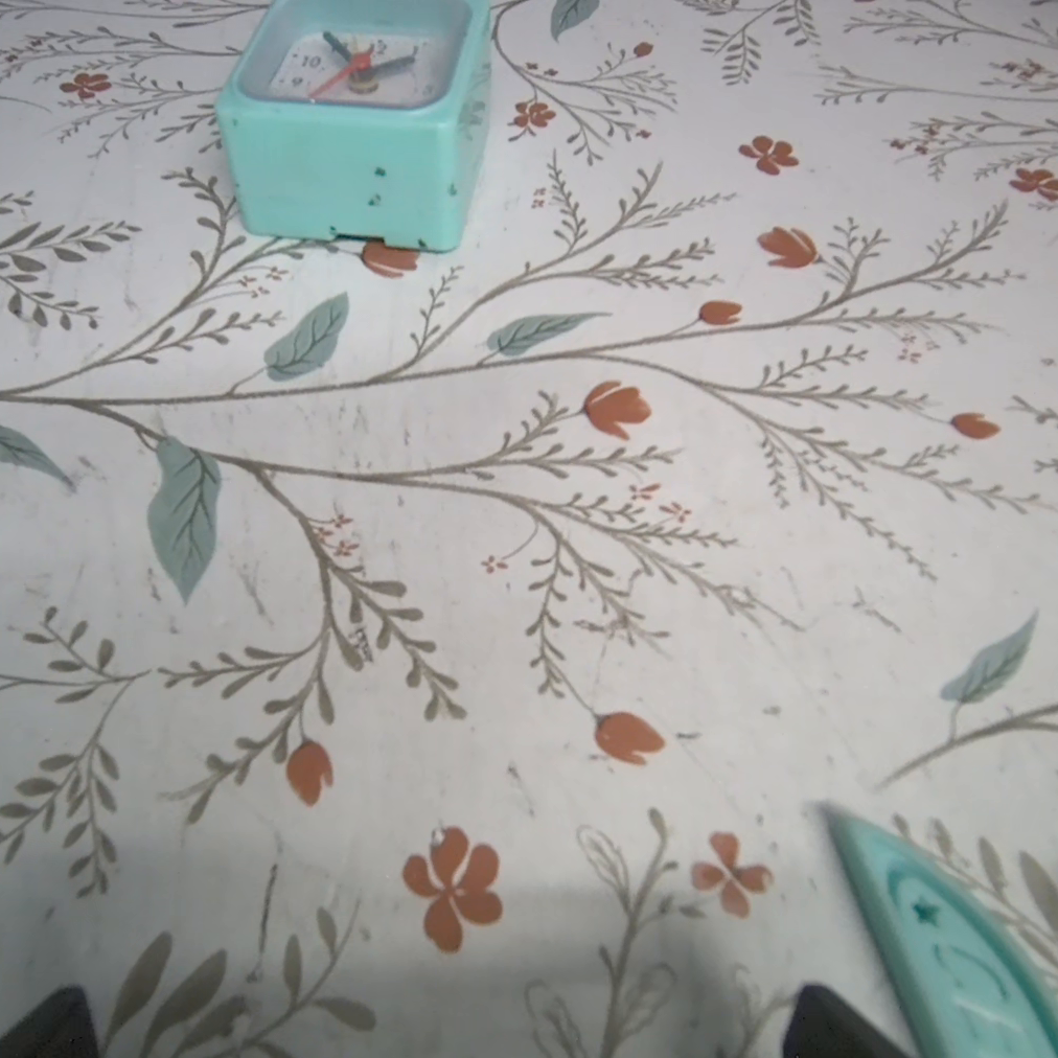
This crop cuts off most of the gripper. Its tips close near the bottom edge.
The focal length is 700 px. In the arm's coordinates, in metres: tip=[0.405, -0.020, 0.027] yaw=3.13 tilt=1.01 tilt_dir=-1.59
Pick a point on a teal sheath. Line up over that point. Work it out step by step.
Teal sheath: pixel (987, 1006)
Spot straight below the gripper: (436, 1024)
Offset right in the picture: about 0.080 m
Offset up in the picture: about 0.002 m
Picture right, in the arm's axes = (cos(yaw), sin(yaw)) = (cos(3.13), sin(3.13)) = (-1.000, 0.012)
Picture up, in the arm's axes = (-sin(yaw), cos(yaw)) = (-0.012, -1.000)
Move = offset right * picture right + offset up * picture up = 0.080 * (-1.000, 0.012) + 0.002 * (-0.012, -1.000) = (-0.080, -0.001) m
Goal = tip + move = (0.405, -0.020) + (-0.080, -0.001) = (0.325, -0.021) m
Length of the move = sqrt((-0.080)^2 + (-0.001)^2) = 0.080 m
Lined up already (within 0.02 m)? 0.080 >= 0.02, so no
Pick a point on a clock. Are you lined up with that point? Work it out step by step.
Clock: pixel (357, 114)
Spot straight below the gripper: (436, 1024)
Offset right in the picture: about -0.018 m
Offset up in the picture: about 0.170 m
Picture right, in the arm's axes = (cos(yaw), sin(yaw)) = (cos(3.13), sin(3.13)) = (-1.000, 0.012)
Picture up, in the arm's axes = (-sin(yaw), cos(yaw)) = (-0.012, -1.000)
Move = offset right * picture right + offset up * picture up = -0.018 * (-1.000, 0.012) + 0.170 * (-0.012, -1.000) = (0.016, -0.170) m
Goal = tip + move = (0.405, -0.020) + (0.016, -0.170) = (0.421, -0.190) m
Length of the move = sqrt(0.016^2 + (-0.170)^2) = 0.171 m
Lined up (within 0.02 m)? 0.171 >= 0.02, so no
